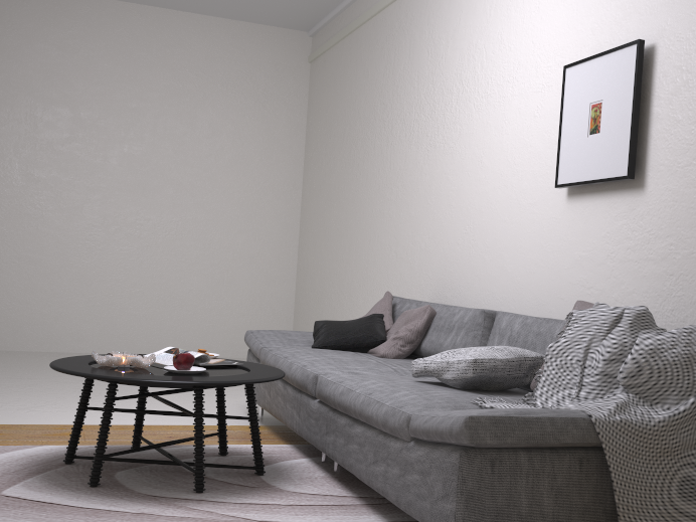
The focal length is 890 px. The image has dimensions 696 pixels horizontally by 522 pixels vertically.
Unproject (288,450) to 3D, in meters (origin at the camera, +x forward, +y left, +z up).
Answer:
(4.25, 0.29, -0.91)

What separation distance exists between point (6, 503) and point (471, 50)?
363cm

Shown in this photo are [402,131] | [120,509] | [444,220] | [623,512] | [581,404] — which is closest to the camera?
[623,512]

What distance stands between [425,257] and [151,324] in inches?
140

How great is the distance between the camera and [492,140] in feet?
16.4

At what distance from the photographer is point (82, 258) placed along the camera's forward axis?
818cm

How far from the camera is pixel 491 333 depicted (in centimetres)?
416

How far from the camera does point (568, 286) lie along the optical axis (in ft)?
13.6

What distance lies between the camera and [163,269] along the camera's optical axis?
27.6ft

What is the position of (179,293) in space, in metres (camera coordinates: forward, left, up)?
(8.45, 1.58, -0.30)

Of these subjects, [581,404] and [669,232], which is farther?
[669,232]

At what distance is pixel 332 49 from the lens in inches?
320

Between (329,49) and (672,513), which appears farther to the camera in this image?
(329,49)

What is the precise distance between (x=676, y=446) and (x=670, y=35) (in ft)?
5.72

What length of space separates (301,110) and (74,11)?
222 centimetres

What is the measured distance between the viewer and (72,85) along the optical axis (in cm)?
814

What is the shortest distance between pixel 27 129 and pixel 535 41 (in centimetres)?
510

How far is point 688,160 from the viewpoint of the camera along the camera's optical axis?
3.41 metres

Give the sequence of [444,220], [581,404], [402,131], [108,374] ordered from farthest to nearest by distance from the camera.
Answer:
1. [402,131]
2. [444,220]
3. [108,374]
4. [581,404]

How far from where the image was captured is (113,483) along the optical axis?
3.42 m

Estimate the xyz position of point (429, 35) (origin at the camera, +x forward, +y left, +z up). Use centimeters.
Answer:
(597, -55, 150)

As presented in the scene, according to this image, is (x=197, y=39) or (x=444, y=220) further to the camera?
(x=197, y=39)

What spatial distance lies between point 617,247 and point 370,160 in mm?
3361
